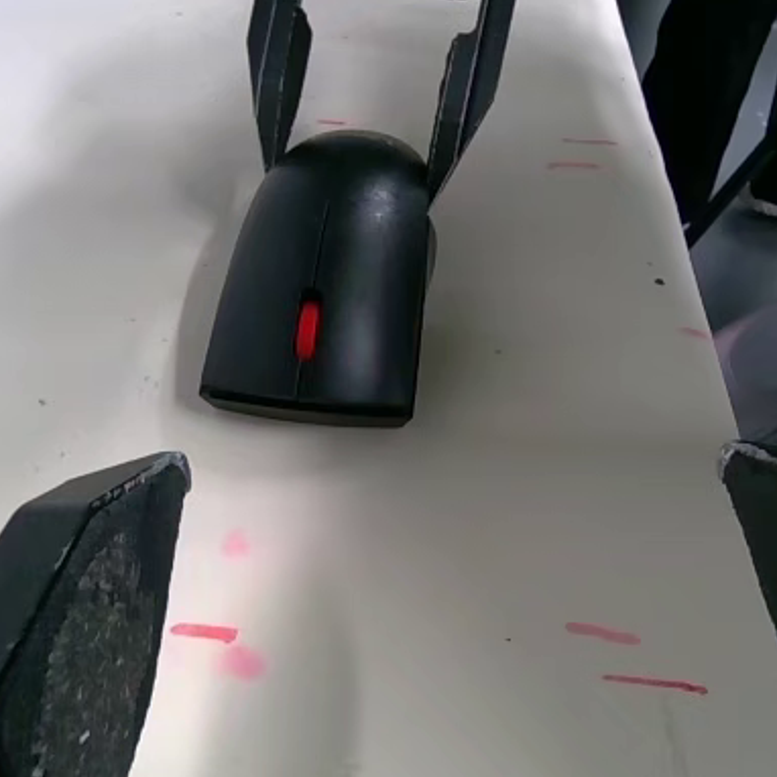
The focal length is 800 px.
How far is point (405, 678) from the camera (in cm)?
17.8
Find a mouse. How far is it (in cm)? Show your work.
Position in the image: (314, 342)
Endpoints: (231, 263), (426, 289)
Apparent size = √((426 − 231)² + (289 − 263)²) = 197 px
Actual size ≈ 5.8 cm
Distance = focal length × actual size ÷ apparent size = 800 × 5.8 ÷ 197 = 23.6 cm
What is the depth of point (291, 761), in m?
0.166
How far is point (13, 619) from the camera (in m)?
0.061
